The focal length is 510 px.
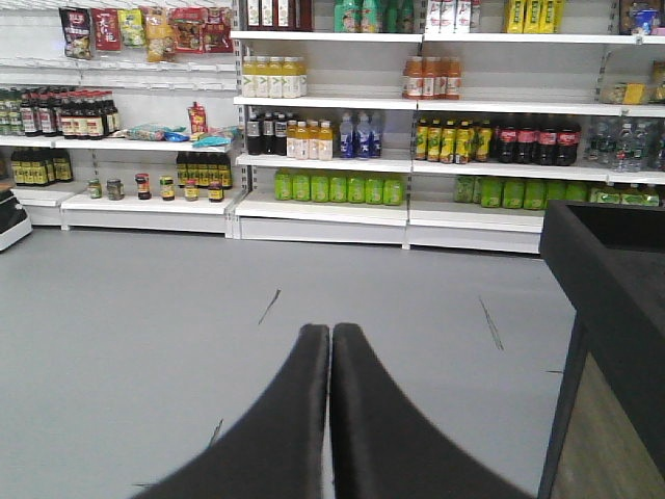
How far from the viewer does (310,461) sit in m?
0.07

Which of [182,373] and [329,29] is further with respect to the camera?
[329,29]

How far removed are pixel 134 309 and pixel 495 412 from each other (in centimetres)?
134.7

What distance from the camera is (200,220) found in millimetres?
2662

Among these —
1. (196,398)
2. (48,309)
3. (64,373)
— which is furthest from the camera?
(48,309)

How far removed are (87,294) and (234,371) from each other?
32.97 inches

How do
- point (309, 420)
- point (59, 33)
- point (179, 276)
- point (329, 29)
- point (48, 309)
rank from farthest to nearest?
point (59, 33)
point (329, 29)
point (179, 276)
point (48, 309)
point (309, 420)

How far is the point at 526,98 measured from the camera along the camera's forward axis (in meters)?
2.62

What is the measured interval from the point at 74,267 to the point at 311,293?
109.5 cm

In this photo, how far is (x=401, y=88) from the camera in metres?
2.68

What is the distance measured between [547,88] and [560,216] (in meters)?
2.00

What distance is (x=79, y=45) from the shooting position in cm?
273.7

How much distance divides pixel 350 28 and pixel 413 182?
89.5 cm

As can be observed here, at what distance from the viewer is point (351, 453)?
2.80 inches

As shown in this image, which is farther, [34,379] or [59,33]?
[59,33]

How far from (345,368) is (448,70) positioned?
2.58 m

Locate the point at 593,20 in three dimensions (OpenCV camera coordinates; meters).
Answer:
(1.248, -1.004, 2.437)

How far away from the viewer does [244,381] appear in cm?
159.7

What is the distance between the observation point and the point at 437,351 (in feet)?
5.76

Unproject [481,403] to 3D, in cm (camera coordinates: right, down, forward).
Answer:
(44.8, 50.0, 151.6)

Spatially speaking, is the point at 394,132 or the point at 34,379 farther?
the point at 394,132

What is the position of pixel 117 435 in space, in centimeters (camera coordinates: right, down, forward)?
(-55.7, 53.5, 137.8)

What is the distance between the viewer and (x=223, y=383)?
158.5 cm
